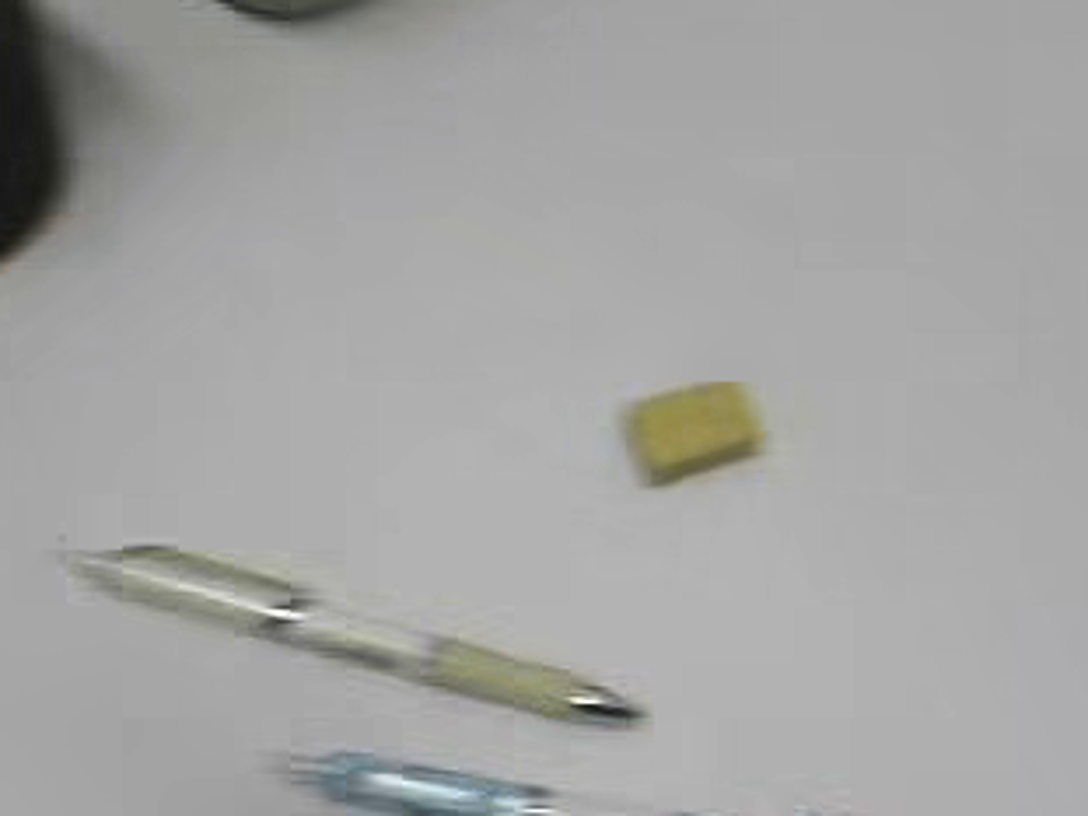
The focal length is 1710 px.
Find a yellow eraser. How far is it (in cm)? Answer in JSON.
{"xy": [690, 429], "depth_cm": 44.1}
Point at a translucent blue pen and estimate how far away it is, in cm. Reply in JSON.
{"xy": [365, 779], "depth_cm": 40.3}
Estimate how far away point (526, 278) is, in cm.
47.2
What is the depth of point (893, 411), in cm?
46.1
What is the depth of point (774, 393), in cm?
46.1
